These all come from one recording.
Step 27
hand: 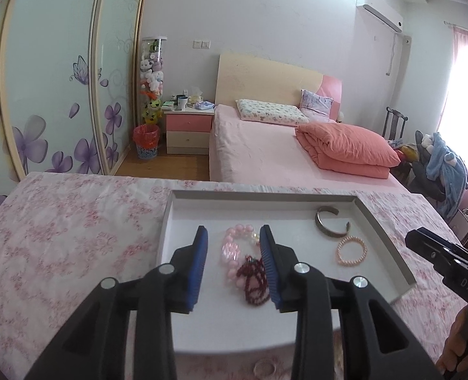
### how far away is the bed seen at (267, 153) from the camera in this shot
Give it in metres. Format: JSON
{"answer_m": 1.185}

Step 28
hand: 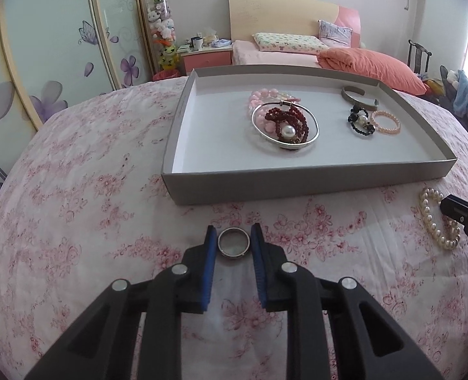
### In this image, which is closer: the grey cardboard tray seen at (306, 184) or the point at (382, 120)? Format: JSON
{"answer": "grey cardboard tray seen at (306, 184)"}

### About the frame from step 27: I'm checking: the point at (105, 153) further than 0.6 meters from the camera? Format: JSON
{"answer": true}

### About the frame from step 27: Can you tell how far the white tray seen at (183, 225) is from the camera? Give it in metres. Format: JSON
{"answer_m": 0.261}

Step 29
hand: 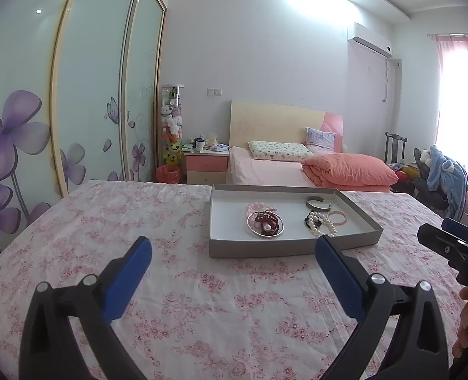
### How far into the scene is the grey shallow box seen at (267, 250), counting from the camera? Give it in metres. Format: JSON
{"answer_m": 0.279}

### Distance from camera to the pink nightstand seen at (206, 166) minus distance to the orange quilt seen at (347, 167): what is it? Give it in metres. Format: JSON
{"answer_m": 0.840}

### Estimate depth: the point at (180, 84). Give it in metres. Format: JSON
{"answer_m": 1.862}

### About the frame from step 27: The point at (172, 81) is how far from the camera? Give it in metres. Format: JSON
{"answer_m": 1.771}

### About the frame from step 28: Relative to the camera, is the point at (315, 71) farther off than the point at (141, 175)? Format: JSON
{"answer": true}

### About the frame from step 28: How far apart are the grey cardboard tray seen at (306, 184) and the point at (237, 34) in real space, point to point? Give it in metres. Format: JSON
{"answer_m": 2.058}

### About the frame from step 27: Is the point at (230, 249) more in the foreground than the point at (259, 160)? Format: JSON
{"answer": true}

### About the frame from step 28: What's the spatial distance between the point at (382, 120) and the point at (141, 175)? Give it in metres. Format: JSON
{"answer_m": 0.311}

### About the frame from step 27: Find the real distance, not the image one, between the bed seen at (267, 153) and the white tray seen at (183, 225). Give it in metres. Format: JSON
{"answer_m": 1.000}

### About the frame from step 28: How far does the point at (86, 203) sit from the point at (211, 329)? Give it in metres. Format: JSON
{"answer_m": 0.153}

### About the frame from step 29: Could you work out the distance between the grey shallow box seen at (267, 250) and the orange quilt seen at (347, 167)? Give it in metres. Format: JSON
{"answer_m": 1.219}

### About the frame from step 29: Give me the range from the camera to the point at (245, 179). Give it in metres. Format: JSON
{"answer_m": 1.436}

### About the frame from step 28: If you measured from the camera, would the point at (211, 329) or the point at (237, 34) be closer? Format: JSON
{"answer": "point at (211, 329)"}

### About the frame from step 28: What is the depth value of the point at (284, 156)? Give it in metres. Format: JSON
{"answer_m": 0.171}

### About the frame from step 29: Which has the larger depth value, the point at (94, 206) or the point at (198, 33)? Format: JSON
{"answer": "point at (198, 33)"}

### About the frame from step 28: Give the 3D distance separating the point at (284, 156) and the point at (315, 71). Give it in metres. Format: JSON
{"answer_m": 0.188}

